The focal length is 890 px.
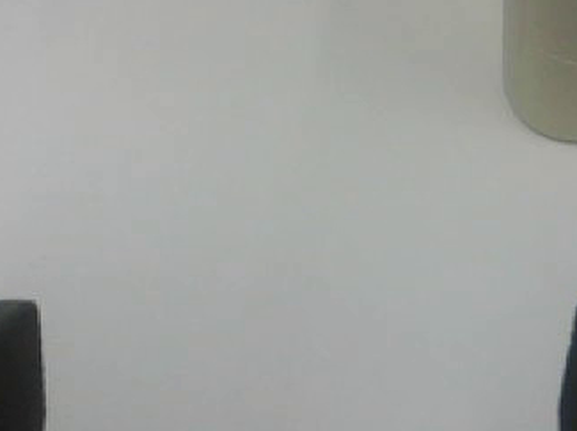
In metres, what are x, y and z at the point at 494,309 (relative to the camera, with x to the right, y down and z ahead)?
(0.086, 0.039, 0.375)

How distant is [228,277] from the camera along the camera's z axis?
1.299 feet

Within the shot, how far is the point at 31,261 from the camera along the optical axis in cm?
41.1

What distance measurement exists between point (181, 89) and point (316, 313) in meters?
0.14

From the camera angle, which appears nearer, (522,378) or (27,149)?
(522,378)

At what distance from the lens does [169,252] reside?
1.328ft

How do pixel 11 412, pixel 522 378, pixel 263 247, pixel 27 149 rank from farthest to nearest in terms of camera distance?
1. pixel 27 149
2. pixel 263 247
3. pixel 522 378
4. pixel 11 412

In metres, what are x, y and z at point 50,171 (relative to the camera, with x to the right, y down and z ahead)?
(-0.115, -0.022, 0.433)

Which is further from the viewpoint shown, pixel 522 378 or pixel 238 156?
pixel 238 156

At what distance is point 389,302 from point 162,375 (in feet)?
0.33

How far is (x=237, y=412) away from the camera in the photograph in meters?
0.37

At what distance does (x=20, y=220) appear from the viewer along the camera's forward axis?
1.383 ft

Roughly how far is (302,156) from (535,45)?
0.12 meters

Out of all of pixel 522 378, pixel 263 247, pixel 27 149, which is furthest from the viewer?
pixel 27 149

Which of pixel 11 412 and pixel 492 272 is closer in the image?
pixel 11 412

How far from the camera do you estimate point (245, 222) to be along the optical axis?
40.7 centimetres

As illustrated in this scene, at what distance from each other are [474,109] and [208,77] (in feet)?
0.44

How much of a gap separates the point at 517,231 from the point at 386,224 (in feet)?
0.19

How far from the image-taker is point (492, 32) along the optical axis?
17.49 inches

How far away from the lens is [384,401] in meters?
0.36

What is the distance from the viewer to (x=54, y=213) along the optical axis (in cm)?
42.1

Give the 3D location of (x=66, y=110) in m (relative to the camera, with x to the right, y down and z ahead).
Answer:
(-0.112, -0.053, 0.449)

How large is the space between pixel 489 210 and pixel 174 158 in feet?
0.49
